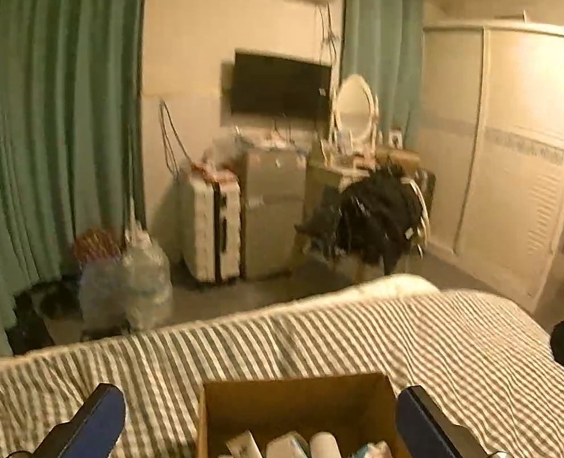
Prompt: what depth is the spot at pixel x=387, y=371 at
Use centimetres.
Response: 52.1

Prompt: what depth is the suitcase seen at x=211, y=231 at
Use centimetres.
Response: 204.9

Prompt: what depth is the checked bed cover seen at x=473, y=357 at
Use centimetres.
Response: 57.1

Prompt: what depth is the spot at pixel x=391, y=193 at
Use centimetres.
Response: 158.8

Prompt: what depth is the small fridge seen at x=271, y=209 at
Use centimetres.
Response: 219.9

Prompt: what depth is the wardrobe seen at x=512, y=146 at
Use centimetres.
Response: 204.1

